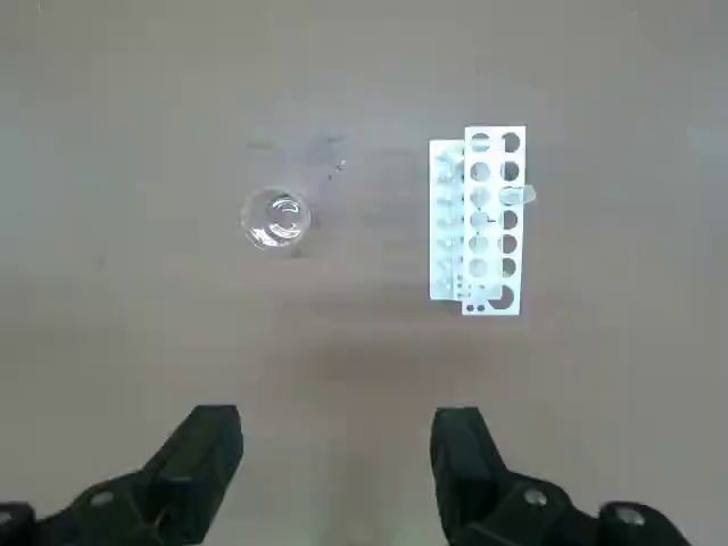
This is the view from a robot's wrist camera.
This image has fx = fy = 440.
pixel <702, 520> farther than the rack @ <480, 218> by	16 centimetres
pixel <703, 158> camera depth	59 centimetres
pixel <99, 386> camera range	66 centimetres
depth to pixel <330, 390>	65 centimetres
